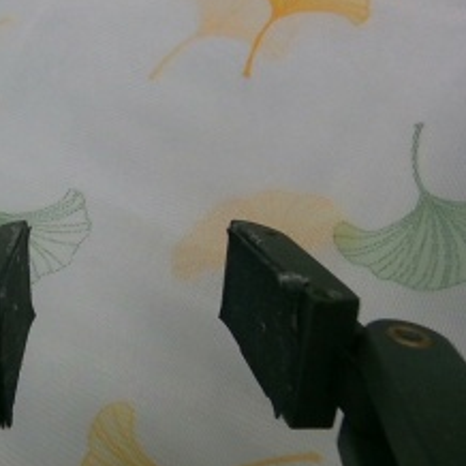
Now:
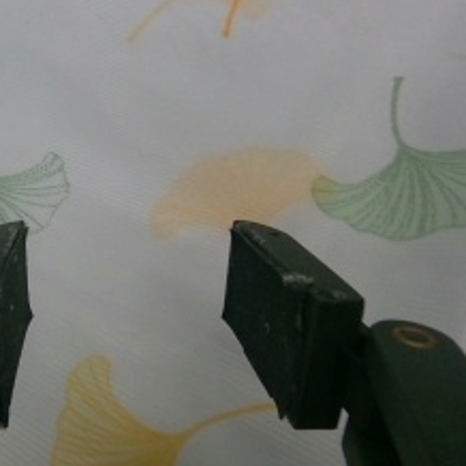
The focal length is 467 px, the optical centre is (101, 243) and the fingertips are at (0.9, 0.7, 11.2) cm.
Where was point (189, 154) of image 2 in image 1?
[210, 195]
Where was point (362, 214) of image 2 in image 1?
[384, 262]
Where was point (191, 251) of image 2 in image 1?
[211, 292]
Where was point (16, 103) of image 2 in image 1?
[37, 138]
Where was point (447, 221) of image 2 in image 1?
out of view
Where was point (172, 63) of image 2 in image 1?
[193, 101]
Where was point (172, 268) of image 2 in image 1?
[192, 309]
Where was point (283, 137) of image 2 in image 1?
[304, 181]
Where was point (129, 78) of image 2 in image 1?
[150, 115]
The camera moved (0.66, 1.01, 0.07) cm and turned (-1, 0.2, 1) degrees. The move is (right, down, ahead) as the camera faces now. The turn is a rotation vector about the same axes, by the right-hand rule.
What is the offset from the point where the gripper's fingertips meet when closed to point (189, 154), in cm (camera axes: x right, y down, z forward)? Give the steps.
Match in image 1: (210, 195)
Lens distortion: small
Without the rotation = (210, 195) rotated by (1, -0.2, -1) degrees = (208, 185)
Disparity in y = 185 - 154 = 31 px
Pixels from centre = 185 - 243 = -58 px
Depth = (focal length * move down - pixels from centre * move ahead) / disparity = (467 * 1.01 - (-58) * 0.07) / 31 = (471.67 - (-4.06)) / 31 = 475.73 / 31 = 15.3 cm
Right of the camera = (x - centre x) * depth / focal length = (189 - 101) * 15.3 / 467 = 2.9 cm
Down from the camera = (y - centre y) * depth / focal length = (154 - 243) * 15.3 / 467 = -2.9 cm
Offset = (right, down, depth) - fingertips = (2.9, -2.9, 15.3) - (0.9, 0.7, 11.2) = (2.0, -3.6, 4.1) cm
Between the fingers? no
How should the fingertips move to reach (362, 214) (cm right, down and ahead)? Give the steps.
Match in image 1: (384, 262)
Lens distortion: small
Without the rotation = (384, 262) rotated by (1, -0.2, -1) degrees = (382, 249)
Disparity in y = 249 - 214 = 35 px
Pixels from centre = 249 - 243 = 6 px
Depth = (focal length * move down - pixels from centre * move ahead) / disparity = (467 * 1.01 - 6 * 0.07) / 35 = (471.67 - 0.42) / 35 = 471.25 / 35 = 13.5 cm
Right of the camera = (x - centre x) * depth / focal length = (362 - 101) * 13.5 / 467 = 7.5 cm
Down from the camera = (y - centre y) * depth / focal length = (214 - 243) * 13.5 / 467 = -0.8 cm
Offset = (right, down, depth) - fingertips = (7.5, -0.8, 13.5) - (0.9, 0.7, 11.2) = (6.6, -1.5, 2.3) cm
Between the fingers? no
